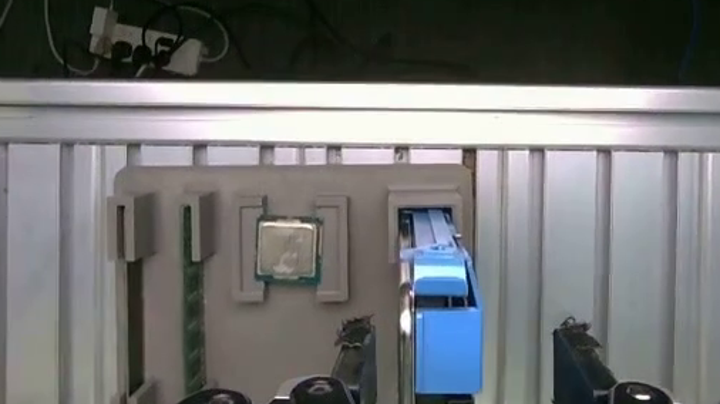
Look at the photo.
Determine whether the processor chip is wider than 3 inches.
Answer:
nope
The disk vs the processor chip, which is nearer the lens? Answer in a sentence.
Answer:
Pretty sure it's the disk.
What's the z-distance of the grey holder from the camera in inches? Answer in a sentence.
Answer:
I'd say 12.7 inches.
What's the camera's distance to the memory stick in inches? Tell me briefly.
Answer:
Roughly 12.0 inches.
